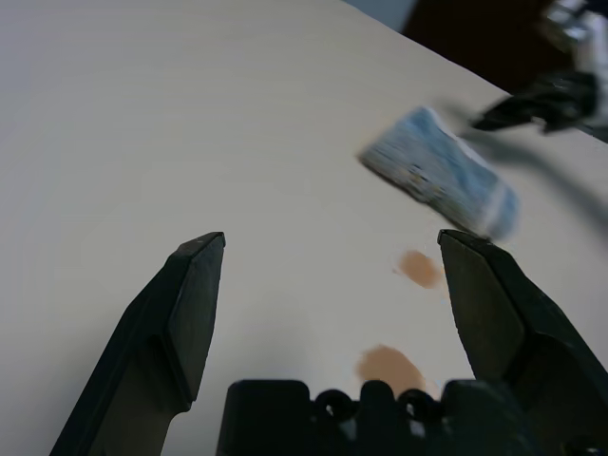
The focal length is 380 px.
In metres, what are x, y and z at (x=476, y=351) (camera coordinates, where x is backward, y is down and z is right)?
(-0.096, 0.031, 0.044)

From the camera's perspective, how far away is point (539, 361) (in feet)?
0.25

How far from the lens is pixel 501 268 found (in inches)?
3.63

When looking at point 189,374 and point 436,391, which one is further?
point 436,391

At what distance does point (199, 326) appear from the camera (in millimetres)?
98

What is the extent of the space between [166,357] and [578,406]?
0.261 feet

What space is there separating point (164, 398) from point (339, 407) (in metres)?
0.04

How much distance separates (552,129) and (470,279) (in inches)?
17.04

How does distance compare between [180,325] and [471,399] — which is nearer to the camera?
[471,399]

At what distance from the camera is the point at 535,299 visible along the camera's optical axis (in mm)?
82

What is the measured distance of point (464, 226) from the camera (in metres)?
0.36

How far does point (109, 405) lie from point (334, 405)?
3.8 centimetres

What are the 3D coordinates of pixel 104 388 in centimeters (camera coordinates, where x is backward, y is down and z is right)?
(-6.5, 2.8, -3.5)

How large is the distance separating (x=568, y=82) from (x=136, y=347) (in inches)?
20.11

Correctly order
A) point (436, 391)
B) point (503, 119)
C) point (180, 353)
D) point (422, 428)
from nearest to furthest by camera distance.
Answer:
point (422, 428)
point (180, 353)
point (436, 391)
point (503, 119)

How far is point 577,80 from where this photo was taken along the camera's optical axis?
41.4 centimetres

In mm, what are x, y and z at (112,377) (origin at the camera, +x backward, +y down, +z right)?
(-67, 27, -34)

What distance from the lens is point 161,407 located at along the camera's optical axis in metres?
0.08

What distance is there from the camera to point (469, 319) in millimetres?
101

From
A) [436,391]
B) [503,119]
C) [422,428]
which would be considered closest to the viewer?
[422,428]

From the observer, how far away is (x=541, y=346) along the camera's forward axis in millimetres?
74

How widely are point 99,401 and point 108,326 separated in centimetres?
15.1

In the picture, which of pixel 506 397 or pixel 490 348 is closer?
pixel 506 397
